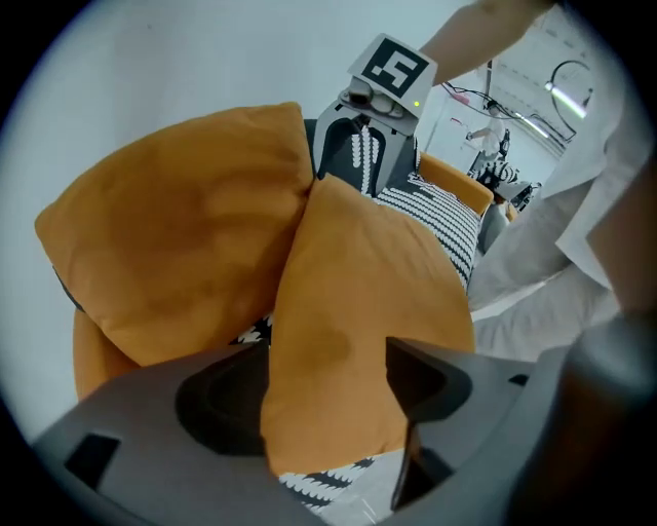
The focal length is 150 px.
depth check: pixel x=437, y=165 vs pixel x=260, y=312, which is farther pixel x=437, y=165
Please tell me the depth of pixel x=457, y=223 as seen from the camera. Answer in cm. 56.1
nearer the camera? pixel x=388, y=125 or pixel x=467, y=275 pixel x=388, y=125
